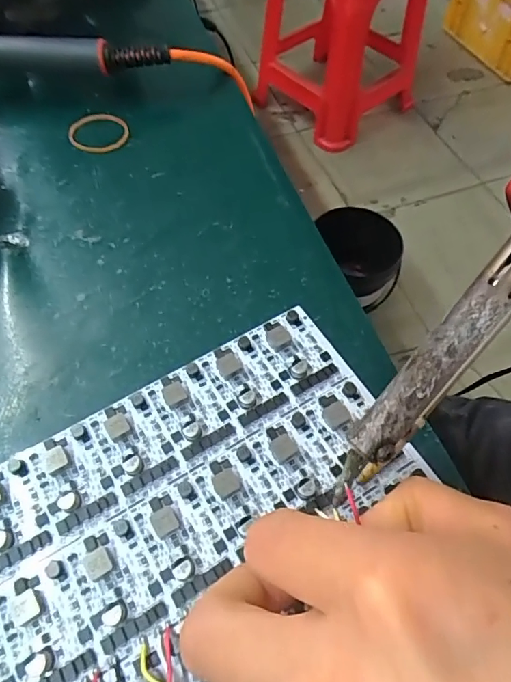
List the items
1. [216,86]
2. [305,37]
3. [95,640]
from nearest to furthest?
[95,640], [216,86], [305,37]

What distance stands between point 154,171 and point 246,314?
0.353 feet

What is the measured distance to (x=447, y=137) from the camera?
4.743ft

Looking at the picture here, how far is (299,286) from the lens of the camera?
0.219 metres

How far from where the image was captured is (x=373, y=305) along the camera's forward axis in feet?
3.478

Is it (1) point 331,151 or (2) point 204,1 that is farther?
(2) point 204,1

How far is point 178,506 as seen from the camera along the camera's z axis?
6.65 inches

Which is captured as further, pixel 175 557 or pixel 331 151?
pixel 331 151

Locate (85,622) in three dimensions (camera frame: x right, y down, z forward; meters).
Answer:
(-0.055, 0.091, 0.152)

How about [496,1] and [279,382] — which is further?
[496,1]

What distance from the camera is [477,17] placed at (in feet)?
5.341

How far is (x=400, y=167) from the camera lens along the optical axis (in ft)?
4.562

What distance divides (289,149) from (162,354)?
1411mm

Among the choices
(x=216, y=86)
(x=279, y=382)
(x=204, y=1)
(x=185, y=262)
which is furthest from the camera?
(x=204, y=1)

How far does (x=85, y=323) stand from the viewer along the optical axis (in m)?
0.211

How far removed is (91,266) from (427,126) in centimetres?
155.4

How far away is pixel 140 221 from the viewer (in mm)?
241

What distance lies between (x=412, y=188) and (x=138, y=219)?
1.260 m

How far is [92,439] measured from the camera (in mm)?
182

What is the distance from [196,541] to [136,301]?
0.108 metres

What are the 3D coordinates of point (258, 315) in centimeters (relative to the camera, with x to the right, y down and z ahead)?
(0.1, -1.2, 21.2)

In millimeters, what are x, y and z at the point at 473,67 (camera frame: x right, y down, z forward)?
(761, -955, 1649)

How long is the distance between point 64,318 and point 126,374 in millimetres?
42
